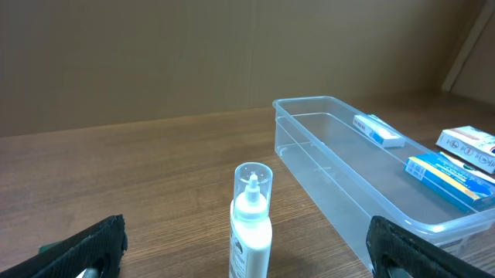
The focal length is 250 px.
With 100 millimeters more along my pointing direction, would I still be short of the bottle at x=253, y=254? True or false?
false
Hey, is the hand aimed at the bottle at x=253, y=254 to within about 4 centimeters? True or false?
false
